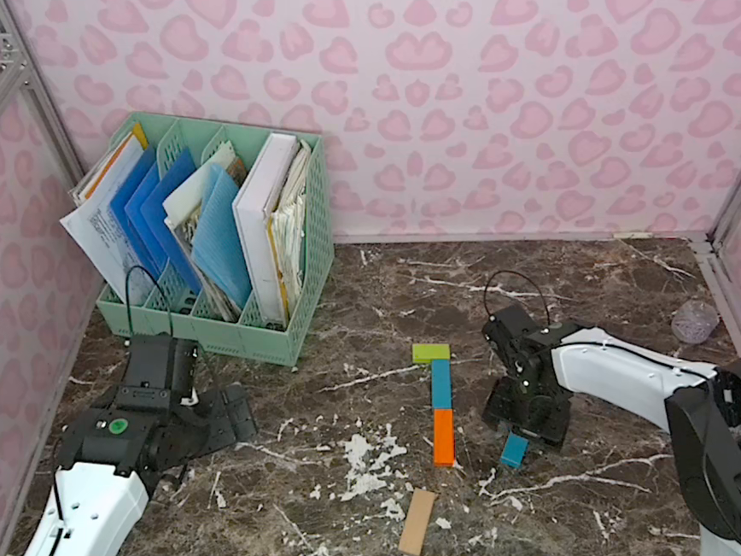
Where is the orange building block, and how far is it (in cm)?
(443, 418), 97.8 cm
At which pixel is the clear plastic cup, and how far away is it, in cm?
(692, 323), 104.7 cm
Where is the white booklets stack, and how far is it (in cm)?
(268, 201), 90.7 cm
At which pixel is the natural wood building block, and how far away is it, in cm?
(419, 515), 88.6 cm
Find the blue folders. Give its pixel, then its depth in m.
(142, 195), 0.989 m
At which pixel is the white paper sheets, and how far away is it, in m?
(89, 219), 0.938 m
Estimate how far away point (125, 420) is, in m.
0.544
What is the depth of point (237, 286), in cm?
101.8
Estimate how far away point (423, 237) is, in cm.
125.5
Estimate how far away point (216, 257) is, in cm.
95.0
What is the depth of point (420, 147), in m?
1.120
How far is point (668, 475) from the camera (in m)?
0.931
